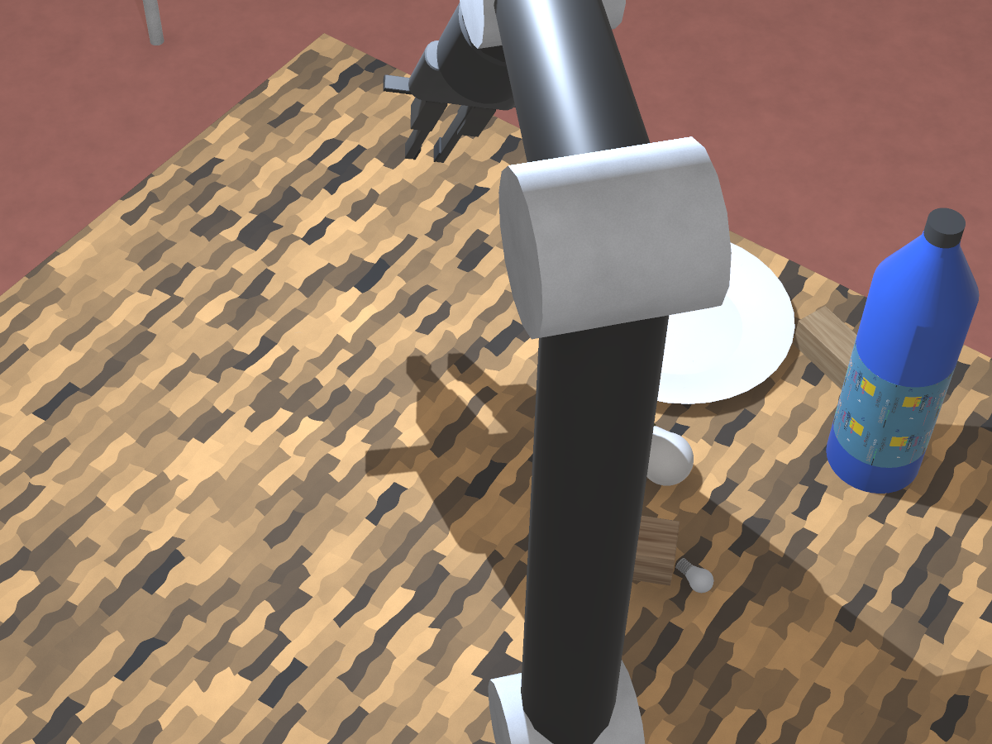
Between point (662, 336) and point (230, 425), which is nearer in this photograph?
point (662, 336)

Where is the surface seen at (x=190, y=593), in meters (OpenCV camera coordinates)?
(-0.268, 0.194, 1.471)

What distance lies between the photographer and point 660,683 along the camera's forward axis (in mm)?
1422

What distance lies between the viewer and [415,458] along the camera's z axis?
1570 millimetres

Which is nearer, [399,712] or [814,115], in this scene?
[399,712]

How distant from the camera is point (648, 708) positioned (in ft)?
4.612

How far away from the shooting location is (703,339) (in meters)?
1.665

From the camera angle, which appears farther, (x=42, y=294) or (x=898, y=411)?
(x=42, y=294)

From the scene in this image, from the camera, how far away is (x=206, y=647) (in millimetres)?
1436

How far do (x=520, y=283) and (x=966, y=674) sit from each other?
0.763 meters

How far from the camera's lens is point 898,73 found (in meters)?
3.384

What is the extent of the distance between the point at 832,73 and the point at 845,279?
22.40 inches

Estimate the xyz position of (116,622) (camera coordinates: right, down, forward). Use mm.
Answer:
(-328, 216, 1451)

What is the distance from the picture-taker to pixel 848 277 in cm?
302.1

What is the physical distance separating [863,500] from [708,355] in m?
0.213

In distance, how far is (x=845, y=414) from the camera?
1512mm

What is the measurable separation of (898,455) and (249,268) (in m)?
0.675
